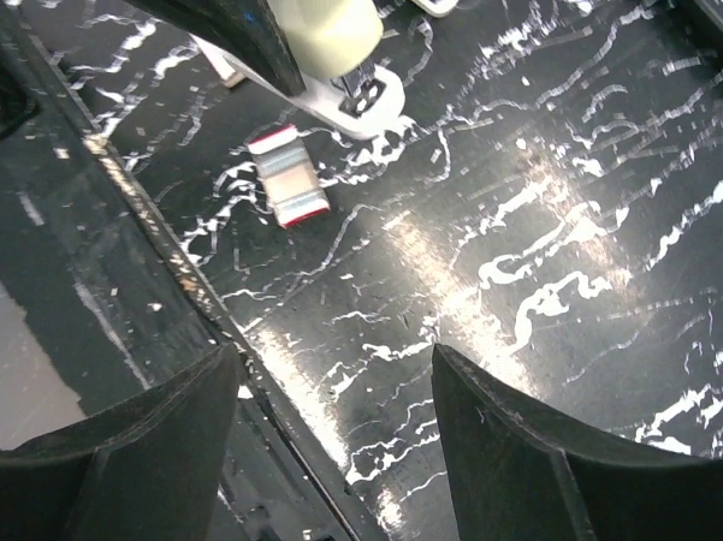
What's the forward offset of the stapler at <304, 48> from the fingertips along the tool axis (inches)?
3.1 inches

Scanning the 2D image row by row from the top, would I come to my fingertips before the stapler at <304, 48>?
no

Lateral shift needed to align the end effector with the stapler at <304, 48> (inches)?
left: 0.4 inches

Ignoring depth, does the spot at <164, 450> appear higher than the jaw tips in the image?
no

